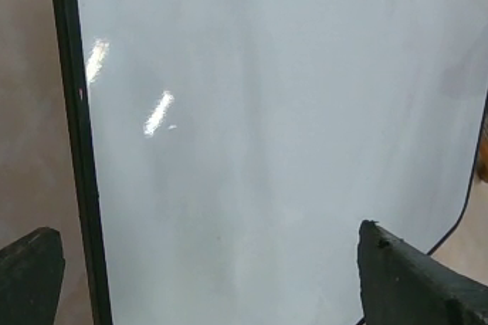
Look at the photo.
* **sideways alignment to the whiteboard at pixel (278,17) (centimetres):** right 2.9
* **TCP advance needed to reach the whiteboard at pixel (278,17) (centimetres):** 11.2
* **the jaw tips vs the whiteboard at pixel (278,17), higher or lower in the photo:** lower
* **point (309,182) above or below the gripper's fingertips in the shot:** above
